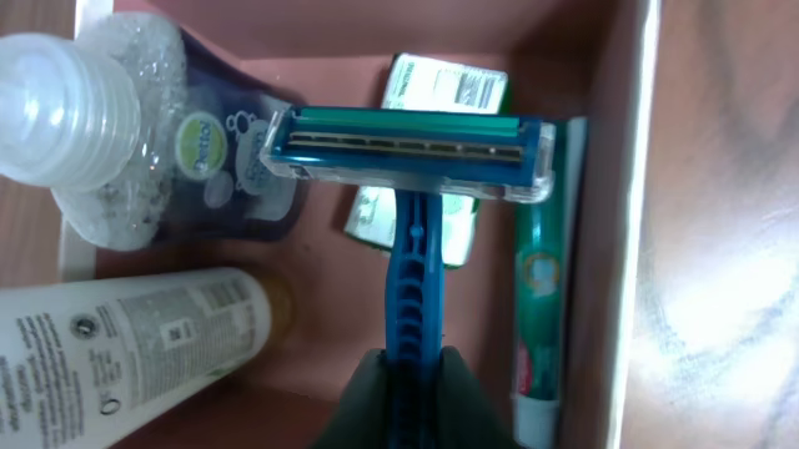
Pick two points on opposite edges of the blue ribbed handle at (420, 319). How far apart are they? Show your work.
True size ≈ 1.1 cm
Opposite edges: (386, 319), (441, 319)
Size in the image = 441 - 386 = 55 px
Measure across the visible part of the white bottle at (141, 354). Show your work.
True size ≈ 5.0 cm
Opposite edges: (134, 278), (148, 420)
Size in the image = sqrt((148 - 134)^2 + (420 - 278)^2) = 143 px
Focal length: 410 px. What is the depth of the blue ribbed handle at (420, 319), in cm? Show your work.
Distance from the camera = focal length * true size / size in the image = 410 * 1.1 / 55 = 8.2 cm
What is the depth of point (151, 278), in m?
0.16
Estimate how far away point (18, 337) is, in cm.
10.7
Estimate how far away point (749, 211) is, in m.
0.17
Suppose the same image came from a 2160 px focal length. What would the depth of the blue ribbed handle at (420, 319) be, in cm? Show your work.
Distance from the camera = focal length * true size / size in the image = 2160 * 1.1 / 55 = 43.2 cm
